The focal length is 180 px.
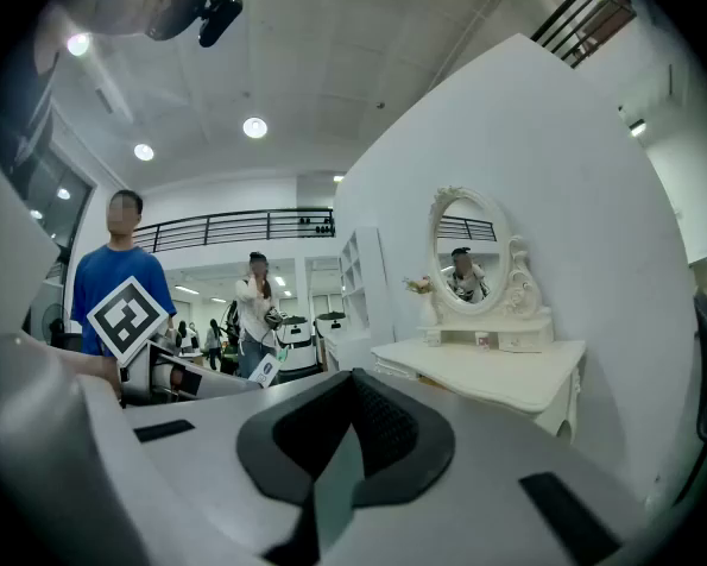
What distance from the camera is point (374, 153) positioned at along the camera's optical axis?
5.821ft

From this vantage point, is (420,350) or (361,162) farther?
(361,162)

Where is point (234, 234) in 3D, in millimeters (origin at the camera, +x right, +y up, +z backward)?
(-2614, 1056, -3471)

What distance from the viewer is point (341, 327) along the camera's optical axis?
2850mm

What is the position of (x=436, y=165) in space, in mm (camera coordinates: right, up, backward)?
(535, 752, -976)

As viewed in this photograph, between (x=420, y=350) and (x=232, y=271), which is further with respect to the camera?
(x=232, y=271)

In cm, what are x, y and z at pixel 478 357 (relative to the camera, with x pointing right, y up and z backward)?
(46.3, -27.7, -56.4)

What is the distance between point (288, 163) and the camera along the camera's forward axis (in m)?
3.98

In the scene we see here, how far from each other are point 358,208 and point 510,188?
204.5 centimetres

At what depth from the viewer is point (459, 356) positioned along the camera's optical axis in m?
0.64

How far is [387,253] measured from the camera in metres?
1.73

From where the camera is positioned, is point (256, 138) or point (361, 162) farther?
point (256, 138)

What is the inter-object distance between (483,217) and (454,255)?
10.69 inches

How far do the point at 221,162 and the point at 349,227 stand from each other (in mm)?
4007

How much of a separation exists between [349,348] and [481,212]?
4.657 feet

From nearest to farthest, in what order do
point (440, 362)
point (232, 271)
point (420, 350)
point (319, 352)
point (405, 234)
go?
1. point (440, 362)
2. point (420, 350)
3. point (405, 234)
4. point (319, 352)
5. point (232, 271)

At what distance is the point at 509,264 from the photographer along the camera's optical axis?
23.47 inches

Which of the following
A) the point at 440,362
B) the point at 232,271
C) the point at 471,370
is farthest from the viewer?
the point at 232,271

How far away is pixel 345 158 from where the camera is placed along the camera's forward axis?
4204 mm

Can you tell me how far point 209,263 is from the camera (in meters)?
3.23

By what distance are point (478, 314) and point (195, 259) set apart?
475.6 centimetres

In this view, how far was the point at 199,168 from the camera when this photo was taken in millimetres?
3325

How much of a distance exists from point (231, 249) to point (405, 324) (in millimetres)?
3734
